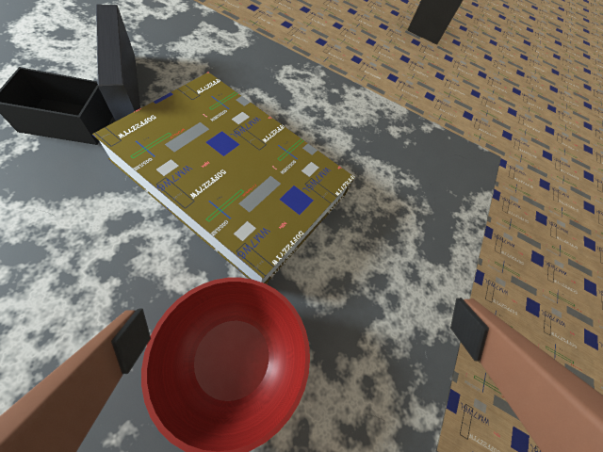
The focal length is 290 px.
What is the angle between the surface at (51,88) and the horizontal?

90 deg

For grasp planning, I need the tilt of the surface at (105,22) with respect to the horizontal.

0 deg

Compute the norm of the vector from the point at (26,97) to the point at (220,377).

12 inches

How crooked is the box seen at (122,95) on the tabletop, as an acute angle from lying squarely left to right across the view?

72 deg

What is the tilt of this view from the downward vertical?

29 deg

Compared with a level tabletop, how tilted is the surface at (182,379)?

46 deg

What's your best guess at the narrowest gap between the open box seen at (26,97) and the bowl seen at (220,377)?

7 inches

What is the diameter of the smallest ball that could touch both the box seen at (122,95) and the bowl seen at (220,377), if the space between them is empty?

7 inches

